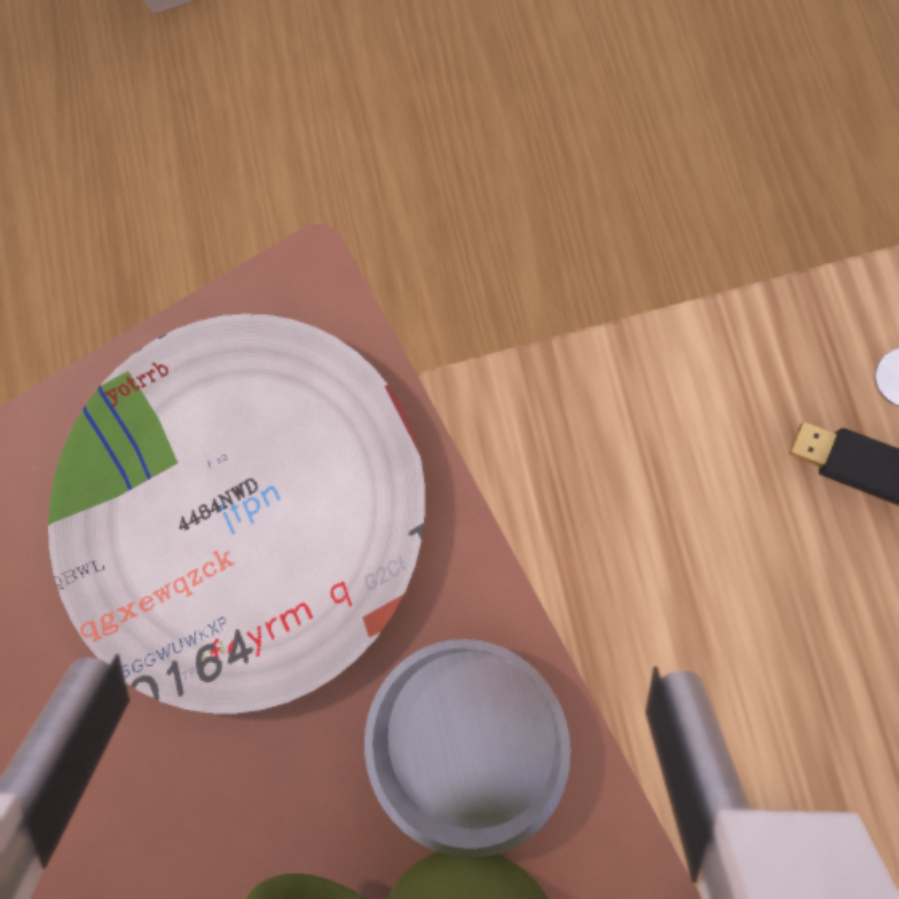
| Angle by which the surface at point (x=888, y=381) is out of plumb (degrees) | 89 |
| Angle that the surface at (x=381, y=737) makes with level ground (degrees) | 76 |
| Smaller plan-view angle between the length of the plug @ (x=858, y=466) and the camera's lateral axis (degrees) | 25 |
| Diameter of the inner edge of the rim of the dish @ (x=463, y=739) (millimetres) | 66 |
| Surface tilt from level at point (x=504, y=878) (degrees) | 90 |
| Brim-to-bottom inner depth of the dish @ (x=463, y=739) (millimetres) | 12 |
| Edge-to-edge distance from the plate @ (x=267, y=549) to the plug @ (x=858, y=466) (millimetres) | 131 |
